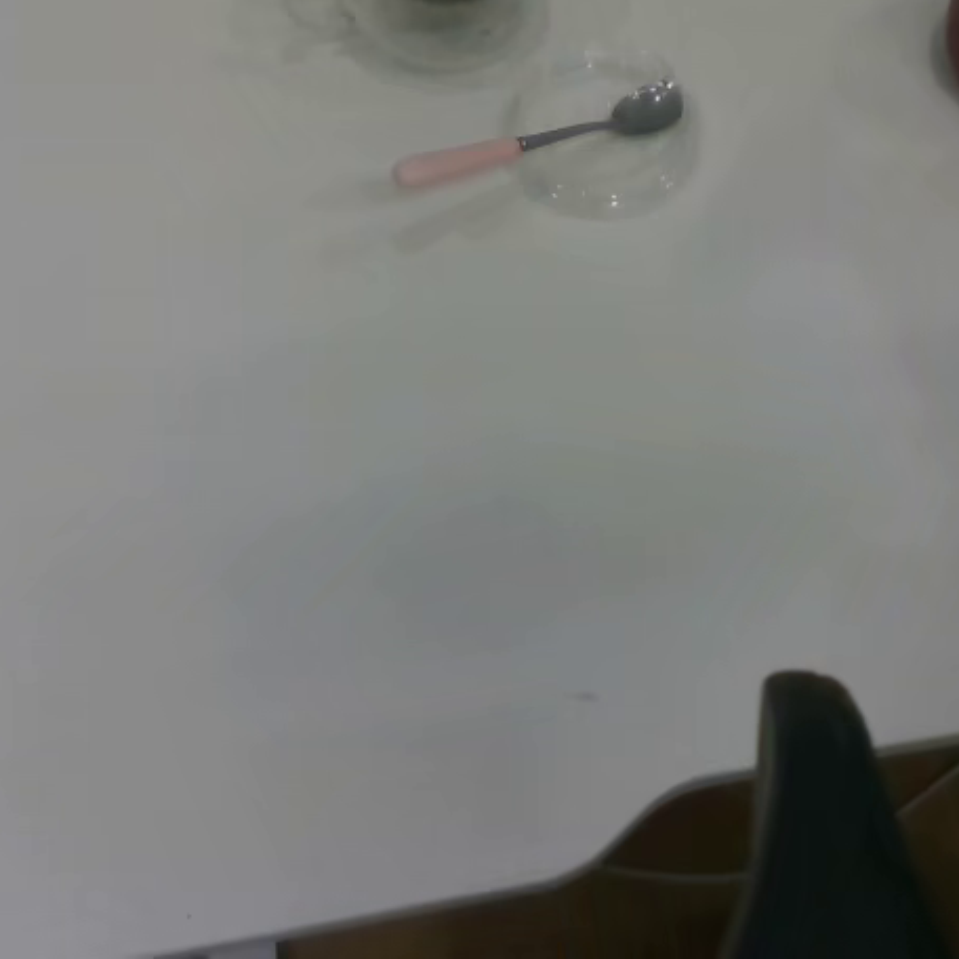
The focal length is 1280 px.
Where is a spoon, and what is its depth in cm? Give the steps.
Pixel: (648, 108)
Opposite edges: (400, 184), (682, 99)
Size in the image = √((682 - 400)² + (184 - 99)²) = 295 px
Actual size ≈ 13.1 cm
Depth = focal length × actual size / size in the image = 1280 × 13.1 / 295 = 56.8 cm
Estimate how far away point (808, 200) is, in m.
0.56
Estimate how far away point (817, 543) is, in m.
0.49
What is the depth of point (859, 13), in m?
0.60
